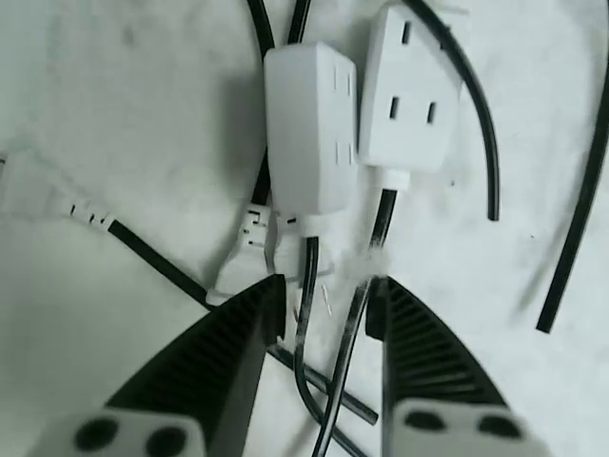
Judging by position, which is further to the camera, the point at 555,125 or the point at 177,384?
the point at 555,125

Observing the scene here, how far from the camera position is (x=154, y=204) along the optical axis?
0.164 m

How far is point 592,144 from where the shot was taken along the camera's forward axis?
15.7cm

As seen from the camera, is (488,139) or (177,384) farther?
(488,139)

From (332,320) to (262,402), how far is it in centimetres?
4.7

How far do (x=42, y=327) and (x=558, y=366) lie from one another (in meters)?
0.209

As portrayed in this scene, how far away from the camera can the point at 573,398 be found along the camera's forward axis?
178 mm

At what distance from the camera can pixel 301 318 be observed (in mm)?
165

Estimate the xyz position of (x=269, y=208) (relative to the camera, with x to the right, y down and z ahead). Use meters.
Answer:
(-0.011, -0.005, 0.159)

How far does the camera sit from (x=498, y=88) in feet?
0.504

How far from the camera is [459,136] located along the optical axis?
6.19 inches

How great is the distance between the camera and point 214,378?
0.090m

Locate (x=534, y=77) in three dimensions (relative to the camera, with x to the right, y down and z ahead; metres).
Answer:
(0.083, -0.051, 0.153)

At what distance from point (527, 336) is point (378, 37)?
129 mm

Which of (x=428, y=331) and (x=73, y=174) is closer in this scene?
(x=428, y=331)

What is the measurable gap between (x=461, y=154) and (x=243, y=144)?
8.0 cm

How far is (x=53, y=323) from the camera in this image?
0.174 m
